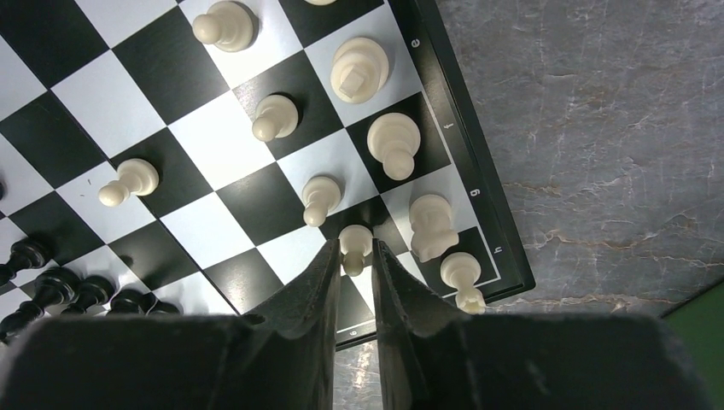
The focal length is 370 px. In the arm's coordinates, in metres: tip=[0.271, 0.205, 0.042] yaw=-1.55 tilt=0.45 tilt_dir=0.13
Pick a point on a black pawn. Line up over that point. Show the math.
Black pawn: pixel (56, 282)
Going straight down, the gripper lands at: (355, 249)
Gap right in the image: about -0.146 m
Gap up in the image: about -0.028 m
Image right, in the arm's axes = (cos(yaw), sin(yaw)) = (cos(-1.55), sin(-1.55)) = (0.021, -1.000)
Image up, in the arm's axes = (-sin(yaw), cos(yaw)) = (1.000, 0.021)
Move = gap right * image right + gap up * image up = -0.146 * (0.021, -1.000) + (-0.028) * (1.000, 0.021) = (-0.031, 0.145) m
Target = tip + move = (0.271, 0.205) + (-0.031, 0.145) = (0.240, 0.350) m
Distance to move = sqrt((-0.031)^2 + 0.145^2) = 0.148 m
Lined up before the move (within 0.02 m)? 0.148 >= 0.02, so no
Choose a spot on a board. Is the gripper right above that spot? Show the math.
Board: pixel (121, 91)
Going straight down, the gripper lands at: (355, 249)
Gap right in the image: about -0.090 m
Gap up in the image: about 0.061 m
Image right, in the arm's axes = (cos(yaw), sin(yaw)) = (cos(-1.55), sin(-1.55)) = (0.021, -1.000)
Image up, in the arm's axes = (-sin(yaw), cos(yaw)) = (1.000, 0.021)
Move = gap right * image right + gap up * image up = -0.090 * (0.021, -1.000) + 0.061 * (1.000, 0.021) = (0.059, 0.091) m
Target = tip + move = (0.271, 0.205) + (0.059, 0.091) = (0.330, 0.296) m
Distance to move = sqrt(0.059^2 + 0.091^2) = 0.108 m
Lined up (within 0.02 m)? 0.108 >= 0.02, so no
